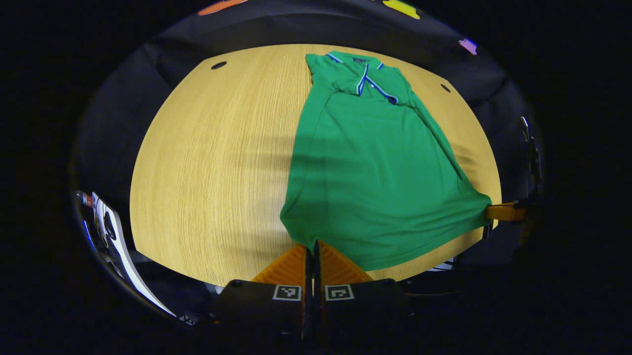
Question: depth from camera for the surface at (193, 129)
Answer: approx. 210 millimeters

Question: depth from camera for the surface at (234, 164)
Answer: approx. 204 millimeters

Question: depth from camera for the surface at (223, 127)
Answer: approx. 216 millimeters

Question: depth from camera for the surface at (211, 148)
Answer: approx. 206 millimeters

Question: depth from camera for the surface at (256, 84)
Answer: approx. 244 millimeters

Question: depth from camera for the surface at (264, 81)
Answer: approx. 247 millimeters

Question: In this picture, how far from the camera is the surface at (269, 109)?
Answer: approx. 231 millimeters

Question: What distance is there between the surface at (211, 148) and the surface at (193, 129)?
Answer: approx. 73 millimeters

